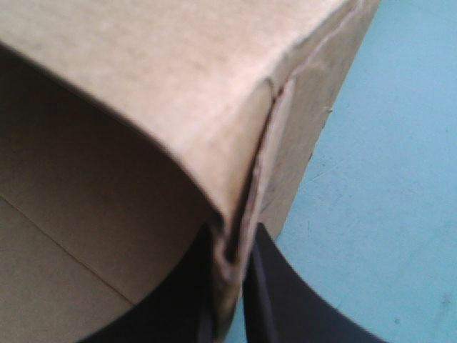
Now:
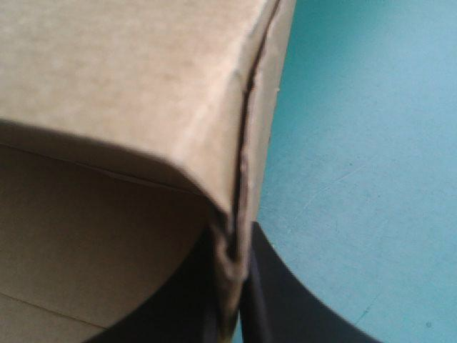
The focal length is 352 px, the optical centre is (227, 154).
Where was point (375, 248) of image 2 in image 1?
[346, 247]
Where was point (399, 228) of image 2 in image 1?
[370, 227]
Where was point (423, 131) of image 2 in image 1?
[394, 133]
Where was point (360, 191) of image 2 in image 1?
[333, 191]
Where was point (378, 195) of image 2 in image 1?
[350, 195]
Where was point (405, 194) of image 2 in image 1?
[375, 193]
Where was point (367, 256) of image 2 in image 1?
[338, 255]
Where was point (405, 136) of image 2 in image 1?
[377, 137]
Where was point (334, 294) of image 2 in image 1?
hidden
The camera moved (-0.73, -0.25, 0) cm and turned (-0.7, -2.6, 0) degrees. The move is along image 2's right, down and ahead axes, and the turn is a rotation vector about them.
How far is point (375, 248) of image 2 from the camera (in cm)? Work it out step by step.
In image 1: (346, 247)
Lens distortion: small
With the camera's turn undone = (346, 247) rotated by (0.7, 2.6, 0) degrees = (364, 244)
Shift in x = 364 - 375 = -11 px
Pixels from centre = 364 - 227 = 137 px
Depth = (focal length * move right - pixels from centre * move ahead) / shift = (352 * (-0.73) - 137 * 0) / (-11) = (-256.96 - 0) / (-11) = -256.96 / (-11) = 23.4 cm
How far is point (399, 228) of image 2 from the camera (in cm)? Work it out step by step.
In image 1: (370, 227)
Lens distortion: small
With the camera's turn undone = (370, 227) rotated by (0.7, 2.6, 0) degrees = (389, 224)
Shift in x = 389 - 399 = -10 px
Pixels from centre = 389 - 227 = 162 px
Depth = (focal length * move right - pixels from centre * move ahead) / shift = (352 * (-0.73) - 162 * 0) / (-10) = (-256.96 - 0) / (-10) = -256.96 / (-10) = 25.7 cm
